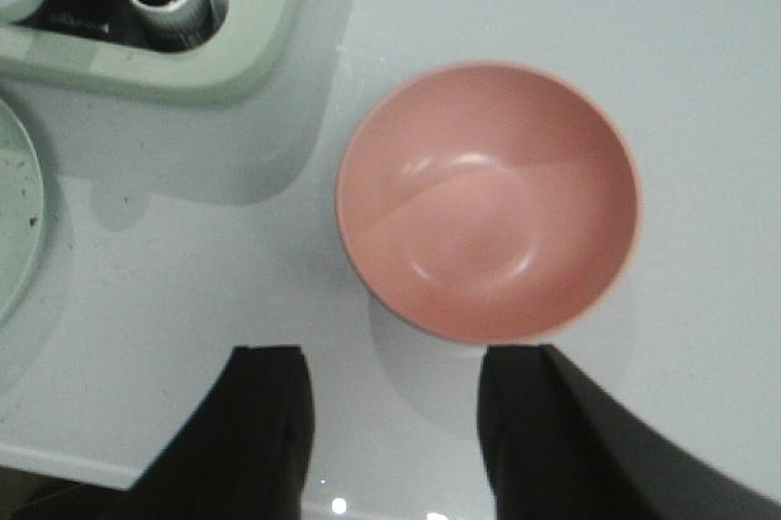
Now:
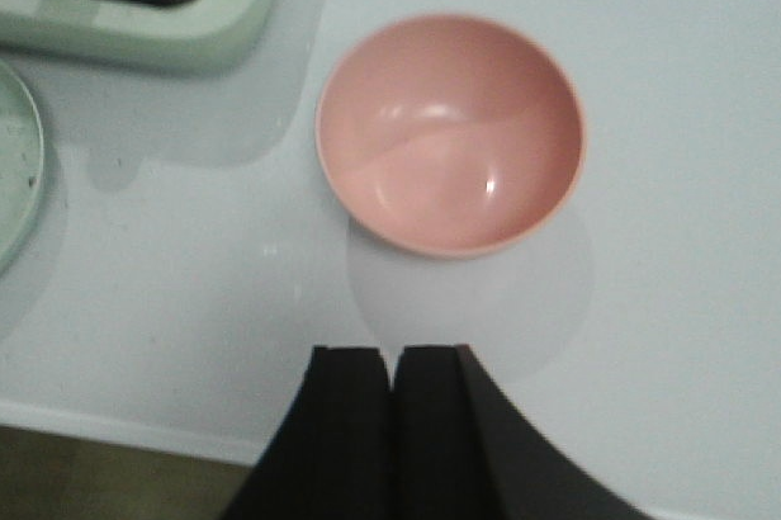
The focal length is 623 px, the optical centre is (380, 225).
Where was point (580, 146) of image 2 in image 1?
[629, 220]
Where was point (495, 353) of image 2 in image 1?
hidden
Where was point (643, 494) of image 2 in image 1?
out of view
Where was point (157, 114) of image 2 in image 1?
[165, 144]
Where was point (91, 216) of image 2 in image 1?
[98, 260]
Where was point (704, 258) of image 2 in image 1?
[754, 327]
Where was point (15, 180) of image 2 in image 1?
[16, 219]
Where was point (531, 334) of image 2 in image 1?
hidden
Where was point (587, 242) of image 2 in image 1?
[627, 305]
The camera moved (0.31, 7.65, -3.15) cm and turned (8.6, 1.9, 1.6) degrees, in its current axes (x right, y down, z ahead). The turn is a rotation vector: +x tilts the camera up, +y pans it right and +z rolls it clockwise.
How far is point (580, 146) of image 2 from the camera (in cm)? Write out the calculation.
Match in image 1: (629, 220)
Lens distortion: small
Corrected for the turn = (629, 220) rotated by (-8.6, -1.9, -1.6) degrees = (609, 307)
Parallax in y = 307 - 146 = 161 px
Pixels from centre = 307 - 225 = 82 px
Depth = (focal length × move down - pixels from centre × move ahead) / parallax = (623 × 7.65 - 82 × (-3.15)) / 161 = (4765.95 - (-258.3)) / 161 = 5024.25 / 161 = 31.2 cm
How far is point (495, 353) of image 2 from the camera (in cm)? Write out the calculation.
Match in image 1: hidden, so can't triangulate
Depth by eye ≈ 32.7 cm
